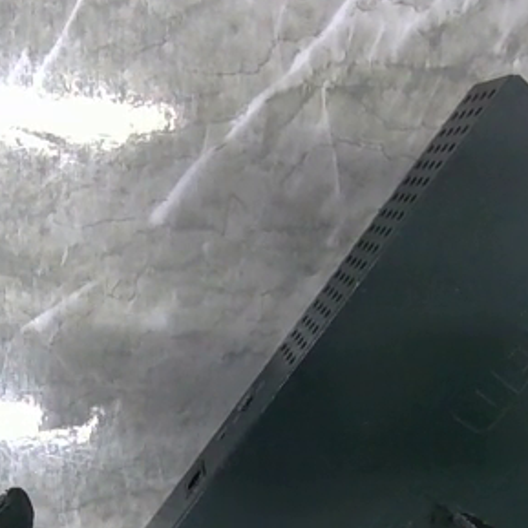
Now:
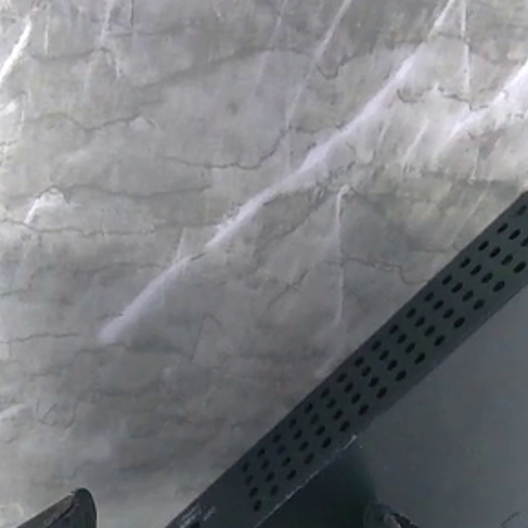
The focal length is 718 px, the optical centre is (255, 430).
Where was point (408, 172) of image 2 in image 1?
[375, 66]
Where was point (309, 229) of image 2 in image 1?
[304, 118]
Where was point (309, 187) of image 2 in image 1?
[299, 84]
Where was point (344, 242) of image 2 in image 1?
[333, 127]
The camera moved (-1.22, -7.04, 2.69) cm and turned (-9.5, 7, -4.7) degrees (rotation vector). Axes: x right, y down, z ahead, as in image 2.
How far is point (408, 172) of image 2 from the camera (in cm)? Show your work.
Same point in image 1: (375, 66)
Lens distortion: small
With the camera's turn undone = (375, 66) rotated by (9.5, -7, 4.7) degrees = (331, -82)
Disparity in y = -82 - 172 = -254 px
Pixels from centre = -82 - 430 = -512 px
Depth = (focal length * move down - pixels from centre * move ahead) / disparity = (718 * (-7.04) - (-512) * 2.69) / (-254) = (-5054.72 - (-1377.28)) / (-254) = -3677.44 / (-254) = 14.5 cm
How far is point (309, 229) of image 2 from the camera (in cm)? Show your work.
Same point in image 1: (304, 118)
Lens distortion: small
With the camera's turn undone = (304, 118) rotated by (9.5, -7, 4.7) degrees = (249, -33)
Disparity in y = -33 - 229 = -262 px
Pixels from centre = -33 - 430 = -463 px
Depth = (focal length * move down - pixels from centre * move ahead) / disparity = (718 * (-7.04) - (-463) * 2.69) / (-262) = (-5054.72 - (-1245.47)) / (-262) = -3809.25 / (-262) = 14.5 cm
